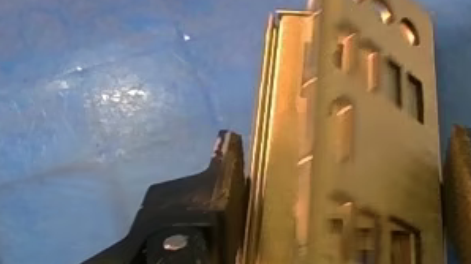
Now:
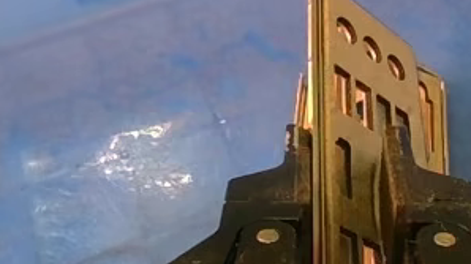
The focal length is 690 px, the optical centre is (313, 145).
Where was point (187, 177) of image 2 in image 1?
[146, 95]
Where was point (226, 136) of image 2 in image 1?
[191, 54]
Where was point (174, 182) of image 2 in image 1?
[132, 99]
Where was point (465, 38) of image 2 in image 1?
out of view
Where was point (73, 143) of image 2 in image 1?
[25, 57]
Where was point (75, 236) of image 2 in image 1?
[22, 152]
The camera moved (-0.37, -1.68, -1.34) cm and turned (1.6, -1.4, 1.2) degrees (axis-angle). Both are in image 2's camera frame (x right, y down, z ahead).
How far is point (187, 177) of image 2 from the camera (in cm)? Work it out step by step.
Same point in image 1: (146, 95)
Lens distortion: small
Without the rotation = (146, 95) rotated by (-1.6, 1.4, -1.2) degrees = (163, 118)
Disparity in y = 118 - 177 = -59 px
Pixels from centre = 118 - 145 = -27 px
Depth = (focal length · move down - pixels from centre · move ahead) / disparity = (690 · (-1.68) - (-27) · (-1.34)) / (-59) = (-1159.2 - 36.18) / (-59) = -1195.38 / (-59) = 20.3 cm
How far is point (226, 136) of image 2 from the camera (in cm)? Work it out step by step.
Same point in image 1: (191, 54)
Lens distortion: small
Without the rotation = (191, 54) rotated by (-1.6, 1.4, -1.2) degrees = (207, 76)
Disparity in y = 76 - 136 = -60 px
Pixels from centre = 76 - 145 = -69 px
Depth = (focal length · move down - pixels from centre · move ahead) / disparity = (690 · (-1.68) - (-69) · (-1.34)) / (-60) = (-1159.2 - 92.46) / (-60) = -1251.66 / (-60) = 20.9 cm
